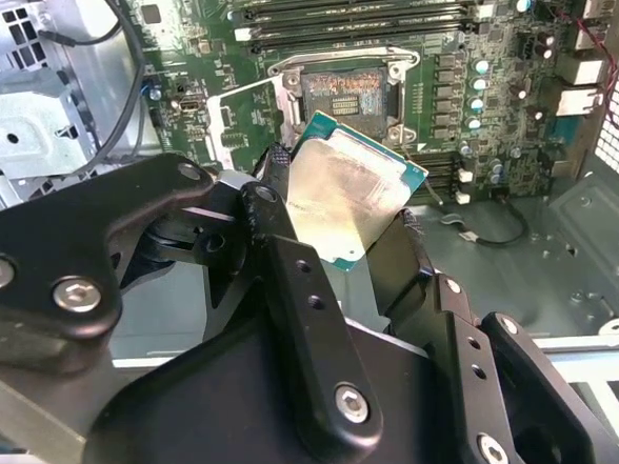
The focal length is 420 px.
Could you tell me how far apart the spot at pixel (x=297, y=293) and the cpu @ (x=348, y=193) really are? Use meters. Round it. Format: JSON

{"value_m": 0.07}

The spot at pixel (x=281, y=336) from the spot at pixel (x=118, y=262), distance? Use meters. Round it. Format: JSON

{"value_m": 0.04}

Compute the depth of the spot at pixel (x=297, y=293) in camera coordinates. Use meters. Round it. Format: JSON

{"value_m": 0.08}

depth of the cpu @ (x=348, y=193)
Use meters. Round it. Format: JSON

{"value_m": 0.14}

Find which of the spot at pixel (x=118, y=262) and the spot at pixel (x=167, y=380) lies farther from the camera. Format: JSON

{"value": "spot at pixel (x=118, y=262)"}

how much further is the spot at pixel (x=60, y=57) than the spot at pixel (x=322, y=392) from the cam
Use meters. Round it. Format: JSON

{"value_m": 0.23}

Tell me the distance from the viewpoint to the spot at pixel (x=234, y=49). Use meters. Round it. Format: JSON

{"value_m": 0.28}

